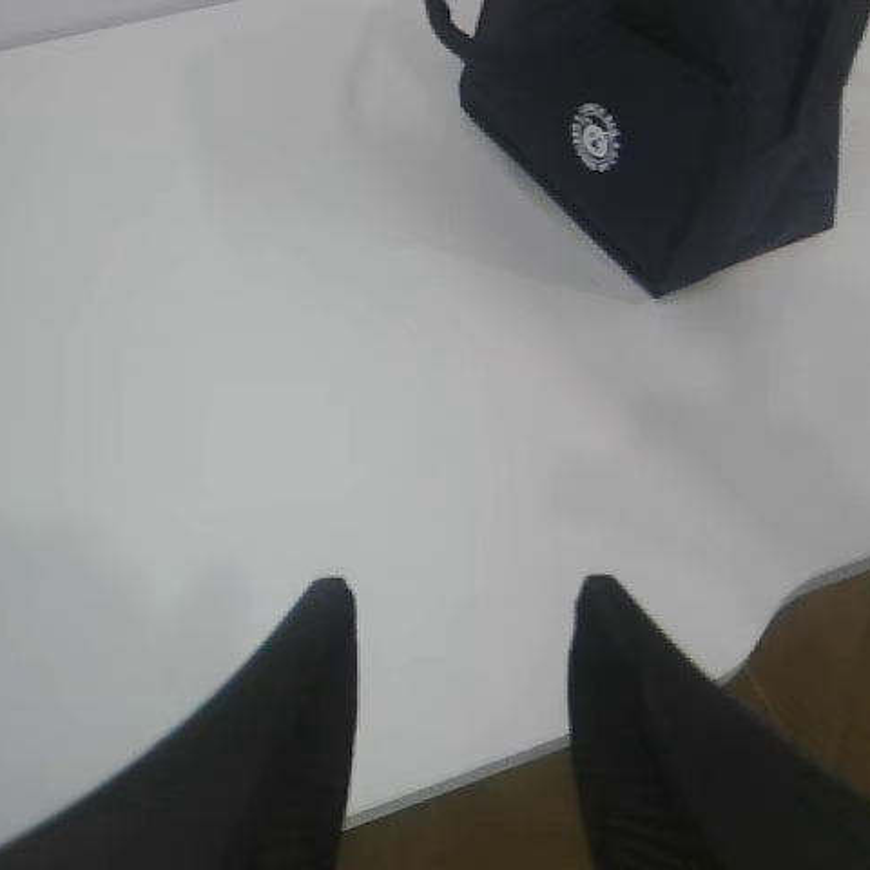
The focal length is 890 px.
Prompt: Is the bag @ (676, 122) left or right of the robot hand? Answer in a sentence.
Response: To grasp the bag @ (676, 122), the jaws have to slide right.

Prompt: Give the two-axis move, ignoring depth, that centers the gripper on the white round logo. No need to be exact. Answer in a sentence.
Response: Before approaching the white round logo, the arm must first move 7 centimeters right and 4 centimeters up.

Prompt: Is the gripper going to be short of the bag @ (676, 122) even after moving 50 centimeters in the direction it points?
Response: Nope.

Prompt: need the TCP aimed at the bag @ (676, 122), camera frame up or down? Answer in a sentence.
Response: To point right at the bag @ (676, 122), the image-frame shift for the gripper is up.

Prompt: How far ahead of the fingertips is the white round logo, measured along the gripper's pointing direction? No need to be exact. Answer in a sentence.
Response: The forward offset of the white round logo from the gripper's fingertips along the approach axis is 37 centimeters.

